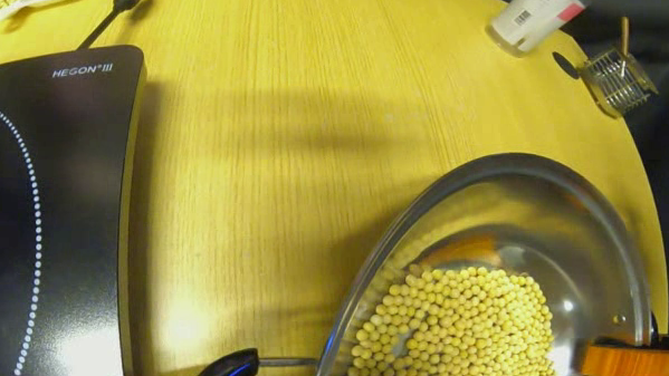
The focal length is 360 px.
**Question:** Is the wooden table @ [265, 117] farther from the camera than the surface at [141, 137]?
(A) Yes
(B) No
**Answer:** A

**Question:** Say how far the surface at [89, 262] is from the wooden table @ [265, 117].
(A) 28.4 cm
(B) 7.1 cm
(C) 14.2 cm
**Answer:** C

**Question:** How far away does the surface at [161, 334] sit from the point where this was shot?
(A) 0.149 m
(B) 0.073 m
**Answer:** A

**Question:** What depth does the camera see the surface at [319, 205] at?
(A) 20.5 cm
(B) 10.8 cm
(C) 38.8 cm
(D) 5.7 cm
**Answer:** A

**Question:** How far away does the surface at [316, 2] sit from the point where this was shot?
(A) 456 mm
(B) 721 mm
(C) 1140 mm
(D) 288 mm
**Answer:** D

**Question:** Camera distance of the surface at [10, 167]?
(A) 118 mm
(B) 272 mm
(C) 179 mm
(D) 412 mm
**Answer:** A

